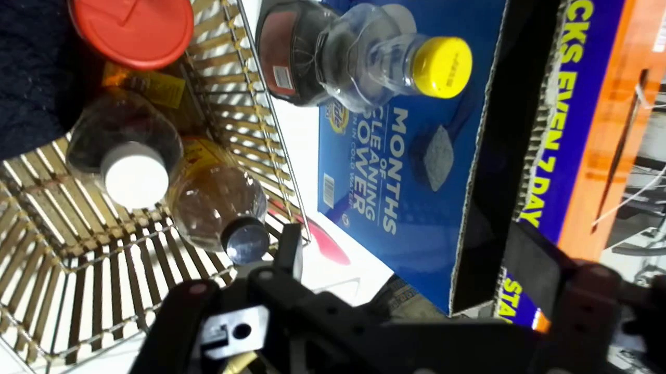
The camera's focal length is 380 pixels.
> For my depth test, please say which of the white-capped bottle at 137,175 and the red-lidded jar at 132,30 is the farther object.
red-lidded jar
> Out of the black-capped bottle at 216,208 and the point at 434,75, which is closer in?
point at 434,75
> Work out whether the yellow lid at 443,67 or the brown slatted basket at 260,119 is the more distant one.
brown slatted basket
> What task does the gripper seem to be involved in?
moving bottles and jars, perhaps into or out of a basket
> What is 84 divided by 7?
12
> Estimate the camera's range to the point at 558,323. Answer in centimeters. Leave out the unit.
8.7
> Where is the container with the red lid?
The container with the red lid is in the basket.
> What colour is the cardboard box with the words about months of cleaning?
blue
